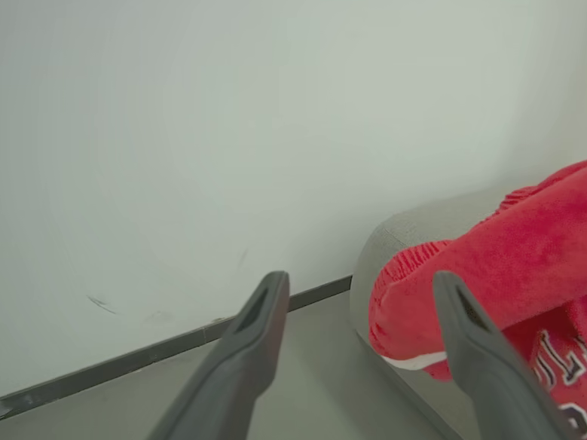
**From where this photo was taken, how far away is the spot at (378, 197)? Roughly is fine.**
93 cm

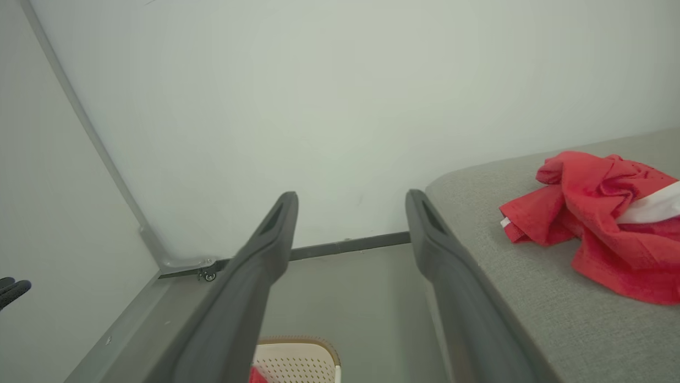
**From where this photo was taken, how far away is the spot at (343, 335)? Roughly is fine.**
68 cm

